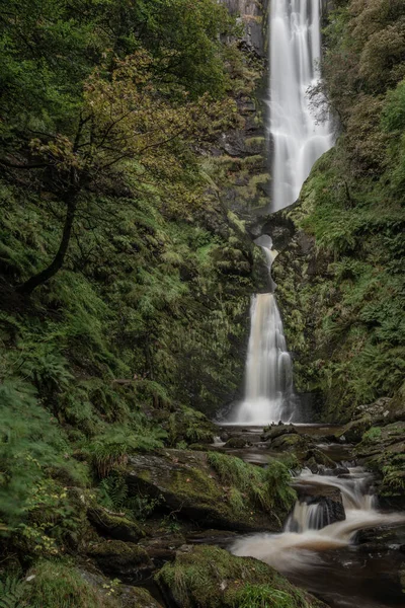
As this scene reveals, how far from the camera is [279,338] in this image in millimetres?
16344

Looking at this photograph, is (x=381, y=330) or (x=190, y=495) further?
(x=381, y=330)

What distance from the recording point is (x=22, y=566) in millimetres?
2930

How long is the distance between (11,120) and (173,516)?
6427 mm

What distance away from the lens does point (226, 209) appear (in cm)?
2144

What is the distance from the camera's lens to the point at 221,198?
23.3m

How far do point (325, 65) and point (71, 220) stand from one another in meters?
16.8

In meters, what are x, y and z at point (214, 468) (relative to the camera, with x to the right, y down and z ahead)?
(0.17, 2.47, 6.41)

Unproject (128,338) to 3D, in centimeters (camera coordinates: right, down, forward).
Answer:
(-218, 103, 1252)

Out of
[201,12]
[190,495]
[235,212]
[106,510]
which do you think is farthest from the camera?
[235,212]

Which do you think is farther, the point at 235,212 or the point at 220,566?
the point at 235,212

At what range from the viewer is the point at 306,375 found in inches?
583

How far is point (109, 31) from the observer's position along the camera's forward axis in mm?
10617

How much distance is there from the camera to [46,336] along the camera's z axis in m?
6.68

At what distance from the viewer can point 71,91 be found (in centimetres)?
686

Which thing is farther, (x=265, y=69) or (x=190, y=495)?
(x=265, y=69)

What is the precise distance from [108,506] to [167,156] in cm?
513

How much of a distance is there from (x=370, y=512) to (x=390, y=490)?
0.52 meters

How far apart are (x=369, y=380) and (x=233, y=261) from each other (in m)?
8.11

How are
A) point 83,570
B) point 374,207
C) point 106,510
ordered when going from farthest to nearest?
point 374,207, point 106,510, point 83,570

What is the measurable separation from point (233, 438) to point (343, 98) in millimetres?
14869

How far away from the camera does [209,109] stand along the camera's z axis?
6609 mm

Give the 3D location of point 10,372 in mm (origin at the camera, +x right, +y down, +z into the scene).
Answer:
(-2476, 882, 5504)
